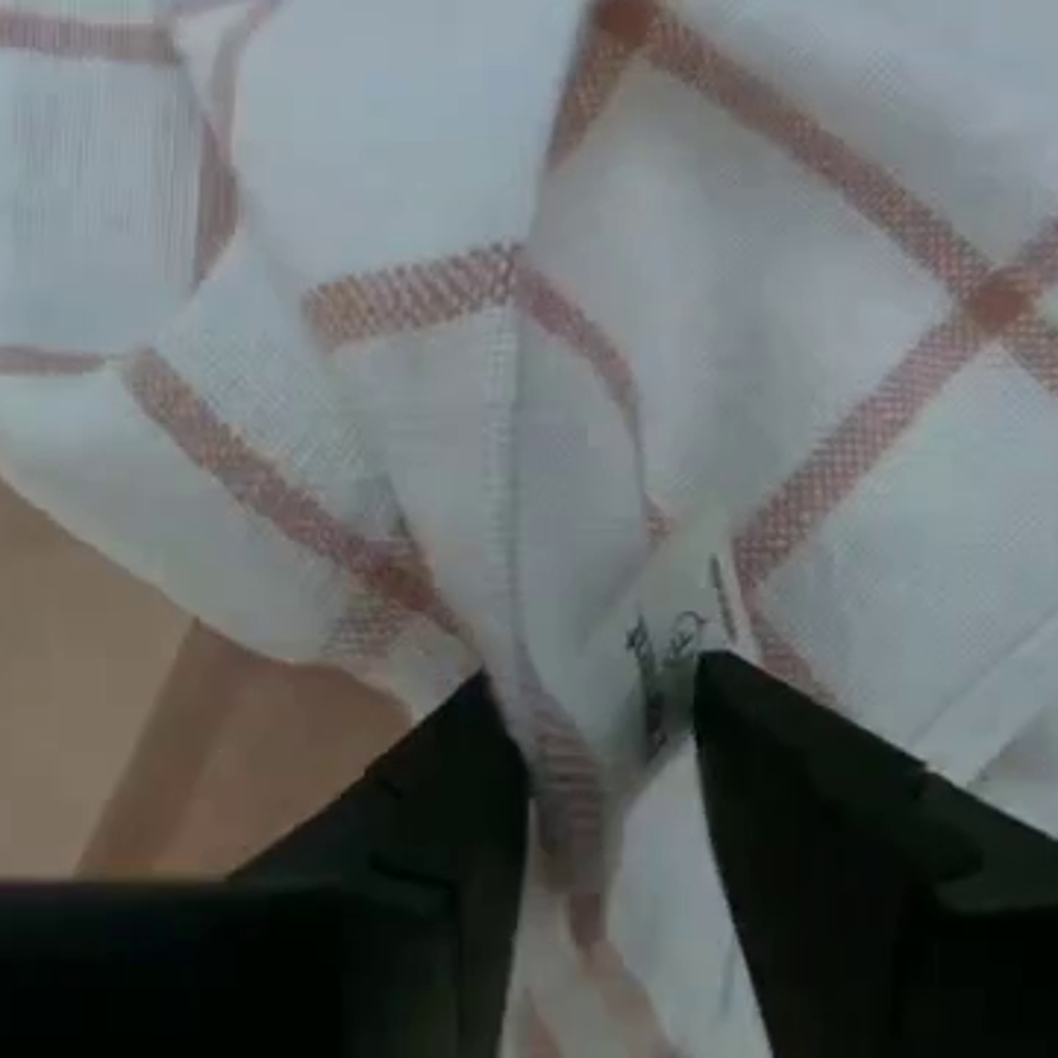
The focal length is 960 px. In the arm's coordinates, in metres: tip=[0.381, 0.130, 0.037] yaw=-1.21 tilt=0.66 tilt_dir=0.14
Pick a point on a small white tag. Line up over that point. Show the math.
Small white tag: pixel (662, 674)
Spot straight below the gripper: (624, 706)
Error right in the image ~ 0.003 m
Error up in the image ~ 0.003 m
Image right, in the arm's axes = (cos(yaw), sin(yaw)) = (cos(-1.21), sin(-1.21)) = (0.353, -0.936)
Image up, in the arm's axes = (-sin(yaw), cos(yaw)) = (0.936, 0.353)
Move = error right * image right + error up * image up = 0.003 * (0.353, -0.936) + 0.003 * (0.936, 0.353) = (0.004, -0.002) m
New position = tip + move = (0.381, 0.130) + (0.004, -0.002) = (0.385, 0.128) m
Distance to move = sqrt(0.004**2 + (-0.002)**2) = 0.004 m
Lined up before moving (within 0.02 m)? 0.004 < 0.02, so yes
